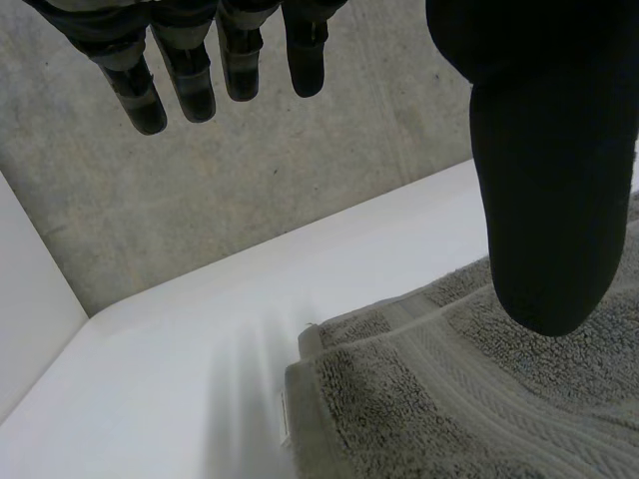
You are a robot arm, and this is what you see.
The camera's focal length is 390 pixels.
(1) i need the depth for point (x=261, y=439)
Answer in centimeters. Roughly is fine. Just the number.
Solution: 25
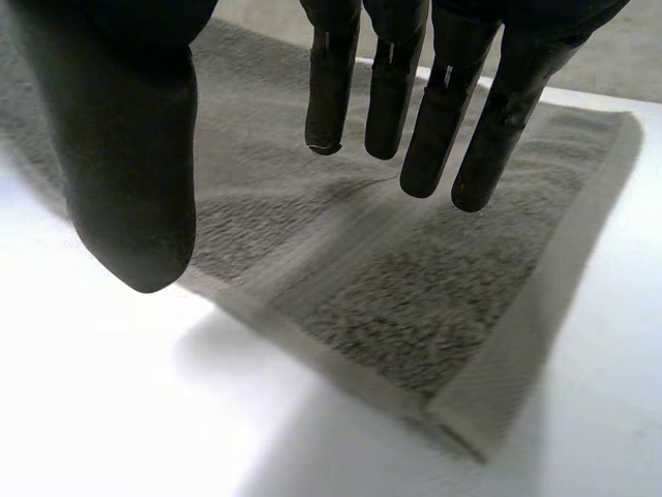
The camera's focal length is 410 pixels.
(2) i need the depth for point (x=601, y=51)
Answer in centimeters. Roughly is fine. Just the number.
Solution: 51
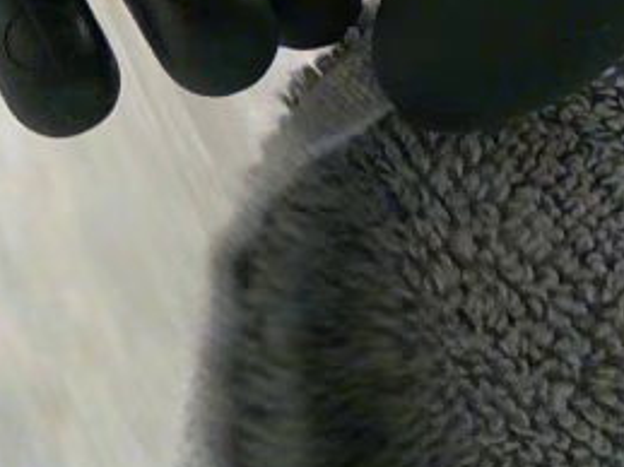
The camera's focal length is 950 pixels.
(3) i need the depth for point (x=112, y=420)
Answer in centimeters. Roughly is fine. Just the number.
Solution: 60
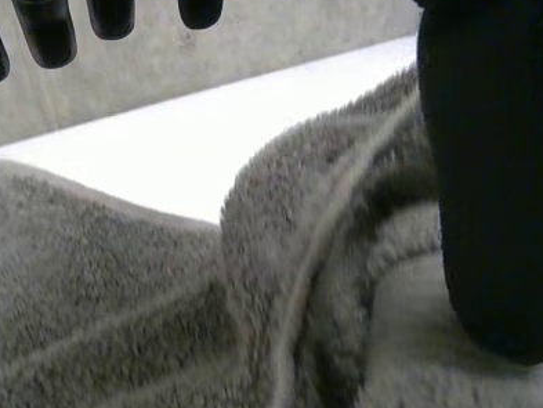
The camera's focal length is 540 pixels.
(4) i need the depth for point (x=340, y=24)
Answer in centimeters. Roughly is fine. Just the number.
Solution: 89
